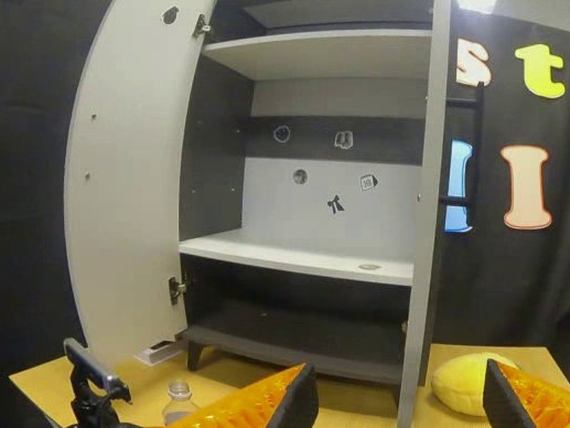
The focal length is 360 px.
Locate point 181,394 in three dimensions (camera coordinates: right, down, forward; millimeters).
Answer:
(-148, 243, 374)

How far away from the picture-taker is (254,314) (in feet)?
2.835

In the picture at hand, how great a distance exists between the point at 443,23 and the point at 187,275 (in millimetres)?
735

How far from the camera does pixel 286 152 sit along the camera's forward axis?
2.990 feet

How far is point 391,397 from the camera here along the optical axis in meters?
0.652

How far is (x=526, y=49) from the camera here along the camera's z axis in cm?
88.4

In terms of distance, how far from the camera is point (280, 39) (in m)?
0.598

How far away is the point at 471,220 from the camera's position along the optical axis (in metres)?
0.914

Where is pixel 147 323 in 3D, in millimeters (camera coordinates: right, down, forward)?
(-298, 241, 655)

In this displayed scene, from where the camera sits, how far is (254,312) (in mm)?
878

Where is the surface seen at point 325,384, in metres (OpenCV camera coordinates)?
(0.068, 0.445, 0.729)

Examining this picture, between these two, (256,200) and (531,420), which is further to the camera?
(256,200)

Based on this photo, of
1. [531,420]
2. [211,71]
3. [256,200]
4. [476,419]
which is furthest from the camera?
[256,200]

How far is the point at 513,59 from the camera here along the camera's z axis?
2.943ft

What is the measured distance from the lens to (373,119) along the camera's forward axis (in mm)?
806

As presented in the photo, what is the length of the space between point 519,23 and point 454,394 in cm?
136.1

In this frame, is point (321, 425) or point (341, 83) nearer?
point (321, 425)

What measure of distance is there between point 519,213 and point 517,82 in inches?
20.04

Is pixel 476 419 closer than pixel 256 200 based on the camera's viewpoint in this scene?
Yes

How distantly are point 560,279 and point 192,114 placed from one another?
46.17 inches

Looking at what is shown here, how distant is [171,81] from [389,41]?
1.411 ft

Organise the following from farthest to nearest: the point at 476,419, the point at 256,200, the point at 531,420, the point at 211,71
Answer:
1. the point at 256,200
2. the point at 211,71
3. the point at 476,419
4. the point at 531,420

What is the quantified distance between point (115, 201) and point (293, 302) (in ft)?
1.801
